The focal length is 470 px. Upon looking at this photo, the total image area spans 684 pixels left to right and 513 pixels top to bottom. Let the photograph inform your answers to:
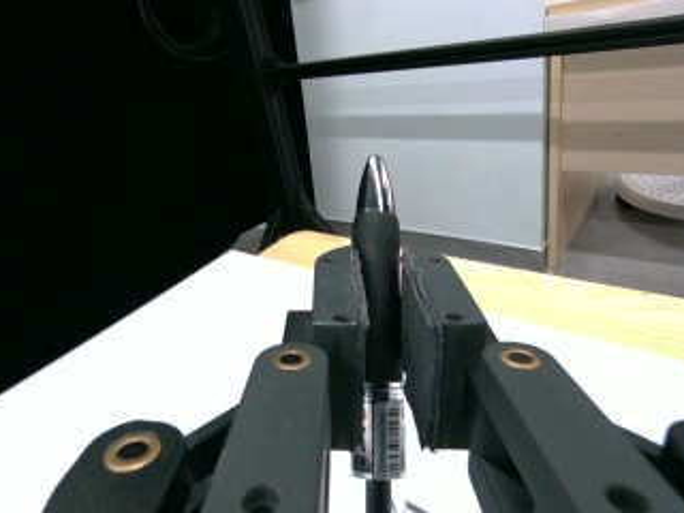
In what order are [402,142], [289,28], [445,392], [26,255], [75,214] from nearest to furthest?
[445,392] → [26,255] → [75,214] → [289,28] → [402,142]

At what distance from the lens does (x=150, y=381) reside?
339mm

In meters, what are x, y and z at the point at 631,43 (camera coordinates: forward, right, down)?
(0.811, 0.508, -0.373)

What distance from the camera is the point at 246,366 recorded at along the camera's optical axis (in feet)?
1.09

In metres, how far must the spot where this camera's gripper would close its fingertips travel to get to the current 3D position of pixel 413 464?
0.16

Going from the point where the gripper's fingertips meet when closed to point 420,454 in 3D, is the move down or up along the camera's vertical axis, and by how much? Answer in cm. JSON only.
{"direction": "down", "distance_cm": 9.7}

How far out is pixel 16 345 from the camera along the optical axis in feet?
3.64

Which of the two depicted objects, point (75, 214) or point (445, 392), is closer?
point (445, 392)

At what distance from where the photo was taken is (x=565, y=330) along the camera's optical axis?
33.4 cm

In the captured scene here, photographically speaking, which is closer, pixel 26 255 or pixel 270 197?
pixel 26 255

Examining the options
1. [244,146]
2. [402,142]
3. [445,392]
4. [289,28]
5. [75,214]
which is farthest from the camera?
[244,146]

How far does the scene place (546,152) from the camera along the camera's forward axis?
128.8 centimetres

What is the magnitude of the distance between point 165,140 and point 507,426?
1.44 metres

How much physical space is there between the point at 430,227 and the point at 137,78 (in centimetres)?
99.4

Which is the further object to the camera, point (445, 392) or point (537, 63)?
point (537, 63)

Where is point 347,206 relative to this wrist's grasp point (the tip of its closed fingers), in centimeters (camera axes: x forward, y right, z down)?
(159.8, 1.2, -19.1)

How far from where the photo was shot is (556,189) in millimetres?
1325

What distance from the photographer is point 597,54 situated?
3.632ft

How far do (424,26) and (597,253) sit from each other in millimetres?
884

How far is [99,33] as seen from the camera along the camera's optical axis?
3.715ft

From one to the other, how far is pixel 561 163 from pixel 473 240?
363mm

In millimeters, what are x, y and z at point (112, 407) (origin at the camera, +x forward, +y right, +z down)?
(321, -160, 105)

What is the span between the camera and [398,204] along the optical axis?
1603mm

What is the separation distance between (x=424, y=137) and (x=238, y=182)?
64.6 centimetres

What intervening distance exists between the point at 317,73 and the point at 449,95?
1.295 ft

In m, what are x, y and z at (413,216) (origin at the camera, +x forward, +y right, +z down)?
(1.601, 0.246, -0.136)

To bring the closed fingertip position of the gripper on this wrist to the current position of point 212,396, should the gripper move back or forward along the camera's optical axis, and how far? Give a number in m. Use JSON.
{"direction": "forward", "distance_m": 0.199}
